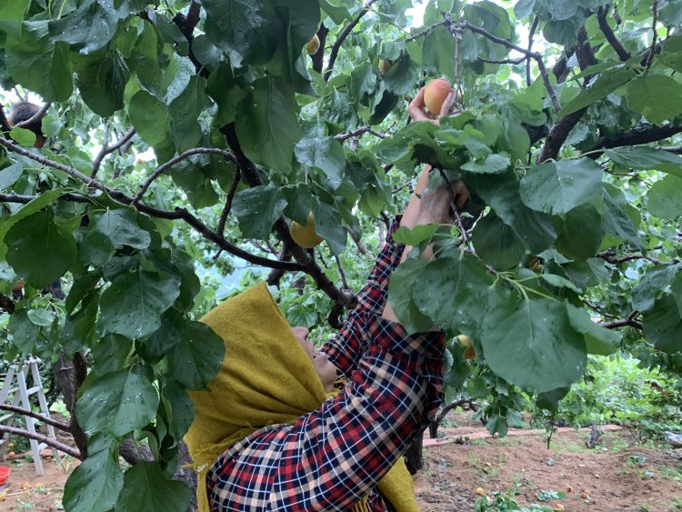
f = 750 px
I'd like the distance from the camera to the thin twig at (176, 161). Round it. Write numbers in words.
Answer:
Ninety-nine centimetres.
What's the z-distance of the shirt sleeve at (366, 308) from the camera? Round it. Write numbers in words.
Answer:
One hundred seventeen centimetres.
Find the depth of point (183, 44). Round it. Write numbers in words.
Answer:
Seventy-nine centimetres.
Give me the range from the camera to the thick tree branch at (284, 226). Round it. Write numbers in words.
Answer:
One hundred fourteen centimetres.
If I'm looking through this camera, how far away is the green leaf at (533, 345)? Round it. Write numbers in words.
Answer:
Sixty-three centimetres.
